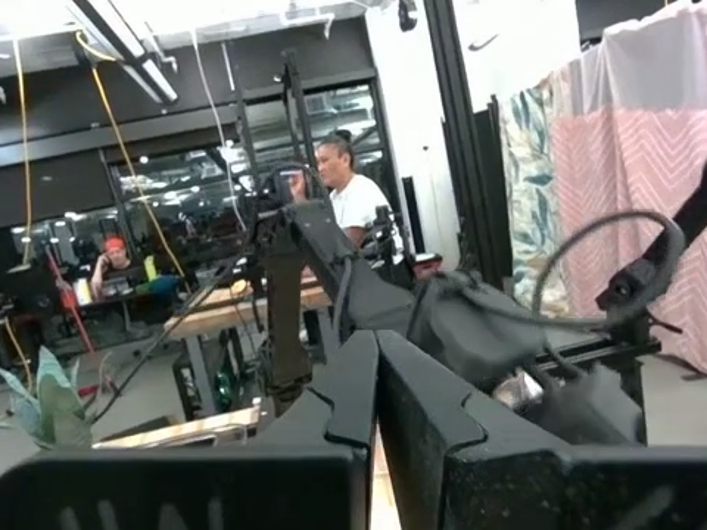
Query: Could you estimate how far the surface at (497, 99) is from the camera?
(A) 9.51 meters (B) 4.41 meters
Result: B
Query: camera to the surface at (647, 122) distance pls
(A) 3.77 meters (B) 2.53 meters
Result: B
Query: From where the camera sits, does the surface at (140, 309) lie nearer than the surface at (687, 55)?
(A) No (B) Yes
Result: A
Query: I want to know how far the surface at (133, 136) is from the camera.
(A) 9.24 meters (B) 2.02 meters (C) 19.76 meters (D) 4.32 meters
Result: D
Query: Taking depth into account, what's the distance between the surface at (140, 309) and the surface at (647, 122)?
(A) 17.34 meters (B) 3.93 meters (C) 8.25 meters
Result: B
